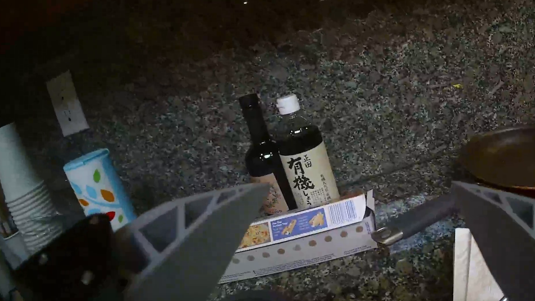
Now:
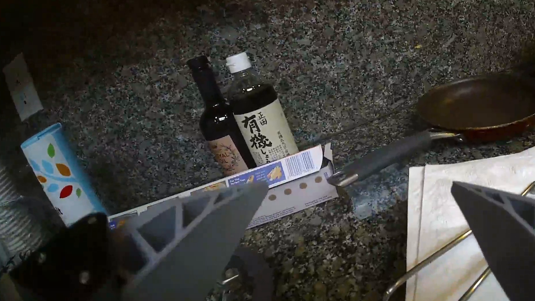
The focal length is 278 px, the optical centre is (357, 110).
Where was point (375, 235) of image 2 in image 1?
[416, 295]
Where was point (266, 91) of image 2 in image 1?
[313, 135]
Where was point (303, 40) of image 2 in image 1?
[350, 83]
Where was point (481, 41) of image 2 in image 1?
[528, 88]
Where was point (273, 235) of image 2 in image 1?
[310, 282]
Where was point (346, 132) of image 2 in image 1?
[386, 175]
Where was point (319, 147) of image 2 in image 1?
[362, 196]
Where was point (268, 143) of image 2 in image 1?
[311, 185]
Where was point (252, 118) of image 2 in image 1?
[298, 160]
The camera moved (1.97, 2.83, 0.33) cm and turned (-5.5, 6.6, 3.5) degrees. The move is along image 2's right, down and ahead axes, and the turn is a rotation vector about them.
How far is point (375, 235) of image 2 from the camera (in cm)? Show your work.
Match in image 1: (416, 295)
Lens distortion: too large to triangulate
Estimated depth ≈ 28.9 cm
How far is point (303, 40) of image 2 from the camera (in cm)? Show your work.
Match in image 1: (350, 83)
Lens distortion: small
Corrected for the turn = (350, 83) rotated by (5.5, -6.6, -3.5) degrees = (315, 57)
Shift in y = 57 − 40 = 17 px
Pixels from centre = 57 − 110 = -53 px
Depth = (focal length × move down − pixels from centre × move ahead) / shift = (278 × 2.83 − (-53) × 0.33) / 17 = (786.74 − (-17.49)) / 17 = 804.23 / 17 = 47.3 cm
